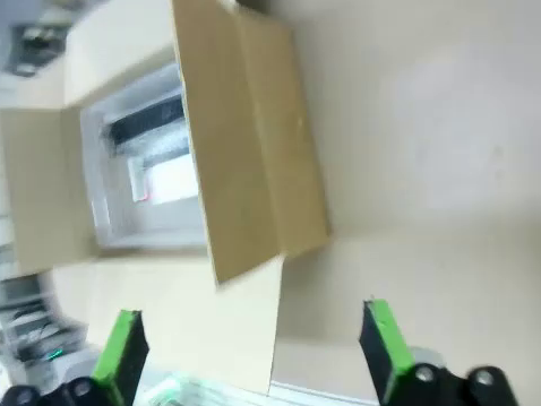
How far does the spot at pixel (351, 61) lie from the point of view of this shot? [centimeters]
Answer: 42.4 cm.
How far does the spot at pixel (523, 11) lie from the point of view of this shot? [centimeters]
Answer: 30.0 cm.
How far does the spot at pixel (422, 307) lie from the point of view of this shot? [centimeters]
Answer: 40.4 cm.
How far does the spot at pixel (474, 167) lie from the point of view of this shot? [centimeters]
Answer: 35.6 cm.
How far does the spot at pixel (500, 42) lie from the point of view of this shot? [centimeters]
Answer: 32.1 cm.
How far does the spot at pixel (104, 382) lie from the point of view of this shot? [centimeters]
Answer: 9.7 cm.
